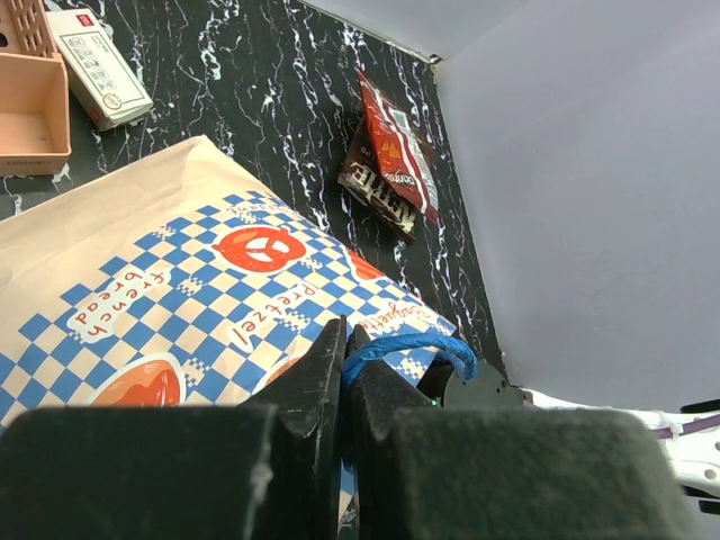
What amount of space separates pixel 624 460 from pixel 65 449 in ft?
0.130

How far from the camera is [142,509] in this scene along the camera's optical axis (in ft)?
0.094

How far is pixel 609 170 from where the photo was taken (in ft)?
2.499

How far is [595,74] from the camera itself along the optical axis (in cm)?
77.8

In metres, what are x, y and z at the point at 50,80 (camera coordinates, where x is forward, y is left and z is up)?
(0.375, 0.261, 0.166)

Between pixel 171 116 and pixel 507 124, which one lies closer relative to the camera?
pixel 171 116

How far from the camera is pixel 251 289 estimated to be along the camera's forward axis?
222mm

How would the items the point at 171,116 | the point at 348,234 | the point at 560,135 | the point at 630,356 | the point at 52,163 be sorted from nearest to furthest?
the point at 52,163 → the point at 171,116 → the point at 348,234 → the point at 630,356 → the point at 560,135

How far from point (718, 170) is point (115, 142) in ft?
2.715

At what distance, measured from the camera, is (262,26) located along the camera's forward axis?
0.652 metres

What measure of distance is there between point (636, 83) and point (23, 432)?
3.034 feet

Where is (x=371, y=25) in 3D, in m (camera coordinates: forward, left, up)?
(0.840, -0.038, 0.476)

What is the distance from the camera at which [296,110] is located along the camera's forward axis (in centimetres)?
65.5

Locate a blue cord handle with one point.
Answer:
(405, 347)

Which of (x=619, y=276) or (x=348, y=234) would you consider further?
(x=619, y=276)

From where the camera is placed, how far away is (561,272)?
0.823 m

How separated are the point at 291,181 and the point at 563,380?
623mm

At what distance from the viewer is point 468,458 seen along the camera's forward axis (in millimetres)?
31
